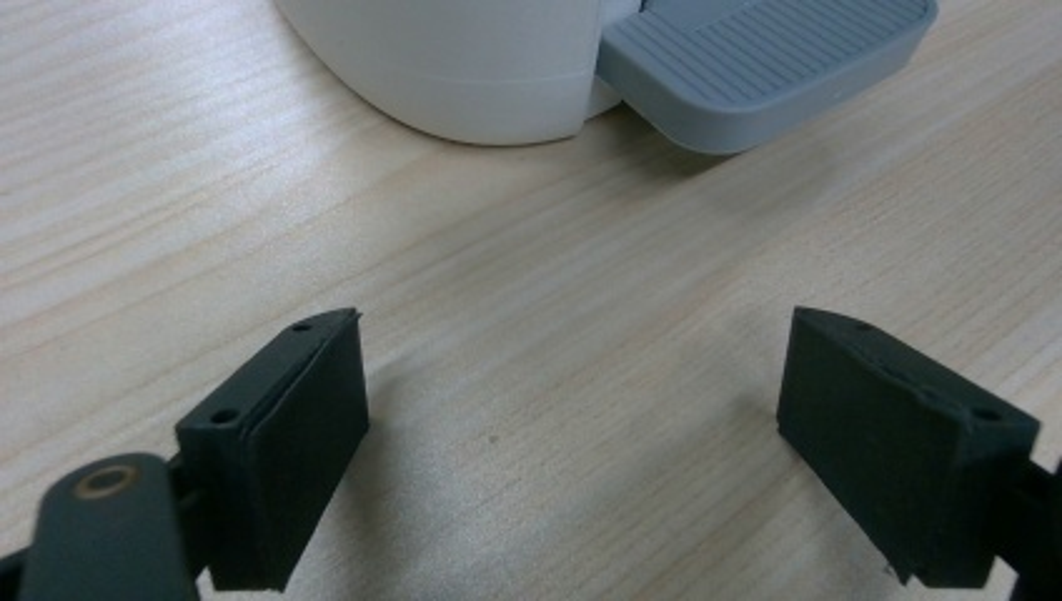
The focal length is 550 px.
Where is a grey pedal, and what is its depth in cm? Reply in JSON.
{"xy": [727, 68], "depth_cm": 10.9}
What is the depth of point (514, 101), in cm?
12.5
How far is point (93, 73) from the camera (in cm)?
15.4
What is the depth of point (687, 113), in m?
0.107
